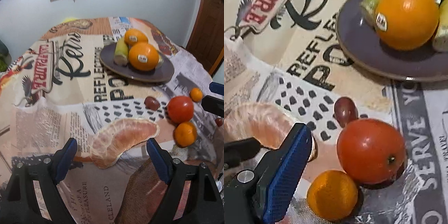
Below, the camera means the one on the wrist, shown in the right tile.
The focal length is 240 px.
What's the depth to the peeled pomelo segment at (263,125)? Use a full sentence.
The camera is separated from the peeled pomelo segment at (263,125) by 21.6 cm.

Is distance camera to the red tomato at (370,152) smaller than 30 cm?
yes

Guess how far the spot at pixel (384,221) is from the lens. Use a full sentence.
The distance between the lens and the spot at pixel (384,221) is 16.3 cm.

Depth of the dark red grape-like fruit at (346,109) from the viewer? Use a full sentence.
The distance between the camera and the dark red grape-like fruit at (346,109) comes out to 20.9 cm.

Along the viewing direction, how far away is the spot at pixel (319,157)? Use a full sentence.
Relative to the camera, the spot at pixel (319,157) sits at a depth of 20.6 cm.

depth from camera for the spot at pixel (307,67)
Use a full sentence.
Measured from the camera, the spot at pixel (307,67) is 27.2 cm away.

Guess how far the spot at pixel (427,74) is from the lens. Use a full sentence.
The spot at pixel (427,74) lies at roughly 20.4 cm from the camera.

